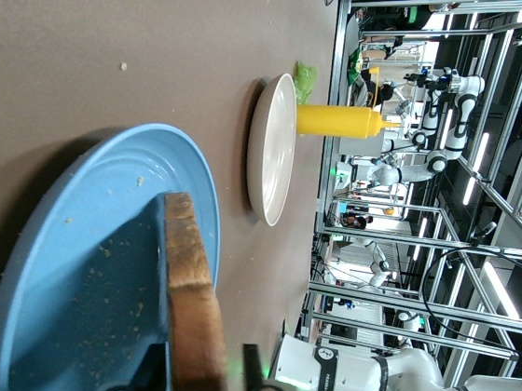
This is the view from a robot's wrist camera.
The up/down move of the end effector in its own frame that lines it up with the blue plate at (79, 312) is 19 mm up.
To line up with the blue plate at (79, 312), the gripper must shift left.
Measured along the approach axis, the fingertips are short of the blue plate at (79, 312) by 16 mm.
